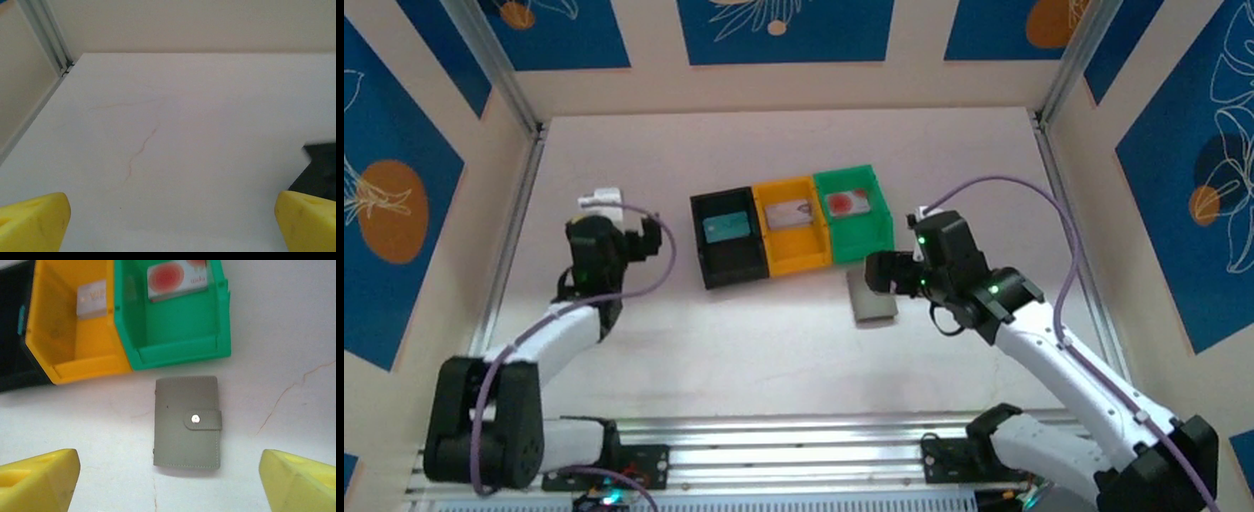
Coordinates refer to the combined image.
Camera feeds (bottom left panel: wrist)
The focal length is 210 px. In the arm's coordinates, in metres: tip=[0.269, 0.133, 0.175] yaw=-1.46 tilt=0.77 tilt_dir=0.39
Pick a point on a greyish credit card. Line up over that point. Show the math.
Greyish credit card: pixel (93, 299)
Where the gripper would land: (201, 450)
Offset right in the image ≈ -0.164 m
Offset up in the image ≈ 0.228 m
Image right, in the arm's axes = (cos(yaw), sin(yaw)) = (cos(-1.46), sin(-1.46)) = (0.111, -0.994)
Image up, in the arm's axes = (-sin(yaw), cos(yaw)) = (0.994, 0.111)
Move = offset right × image right + offset up × image up = -0.164 × (0.111, -0.994) + 0.228 × (0.994, 0.111) = (0.208, 0.188) m
Goal = tip + move = (0.269, 0.133) + (0.208, 0.188) = (0.477, 0.321) m
Length of the move = √(0.208² + 0.188²) = 0.280 m
Lined up already (within 0.02 m)? 0.280 ≥ 0.02, so no
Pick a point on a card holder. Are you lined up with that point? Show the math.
Card holder: pixel (187, 423)
Where the gripper would land: (201, 450)
Offset right in the image ≈ -0.015 m
Offset up in the image ≈ 0.030 m
Image right, in the arm's axes = (cos(yaw), sin(yaw)) = (cos(-1.46), sin(-1.46)) = (0.111, -0.994)
Image up, in the arm's axes = (-sin(yaw), cos(yaw)) = (0.994, 0.111)
Move = offset right × image right + offset up × image up = -0.015 × (0.111, -0.994) + 0.030 × (0.994, 0.111) = (0.028, 0.018) m
Goal = tip + move = (0.269, 0.133) + (0.028, 0.018) = (0.297, 0.151) m
Length of the move = √(0.028² + 0.018²) = 0.033 m
Lined up (within 0.02 m)? 0.033 ≥ 0.02, so no
